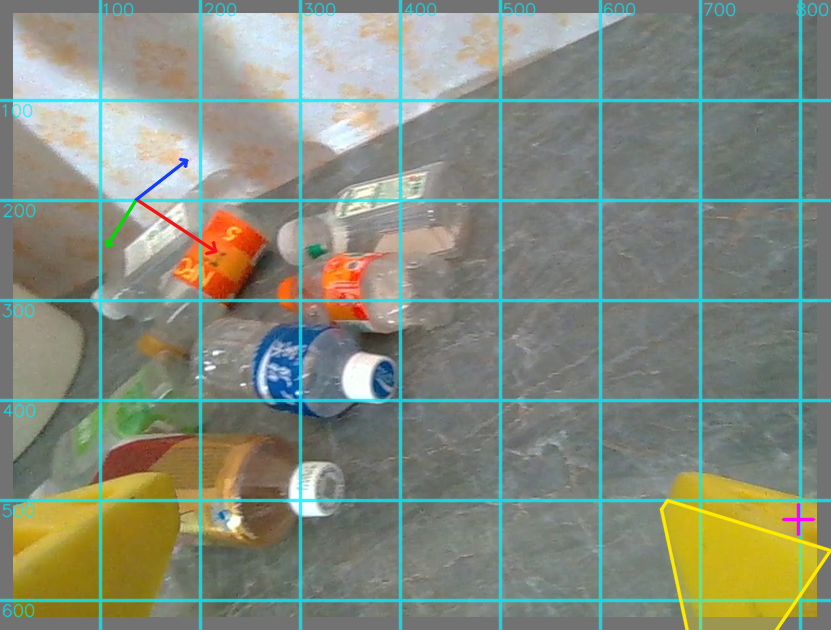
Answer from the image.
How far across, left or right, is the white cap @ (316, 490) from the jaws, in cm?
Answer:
Seen from the wrist camera, the white cap @ (316, 490) is offset from the fingertips by 5.8 cm left.
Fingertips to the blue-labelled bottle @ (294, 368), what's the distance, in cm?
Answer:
The straight-line distance between the gripper tips and the blue-labelled bottle @ (294, 368) is 22.8 cm.
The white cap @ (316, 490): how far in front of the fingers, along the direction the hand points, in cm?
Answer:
In the pointing direction, the distance still to close between the jaws and the white cap @ (316, 490) is 13.4 cm.
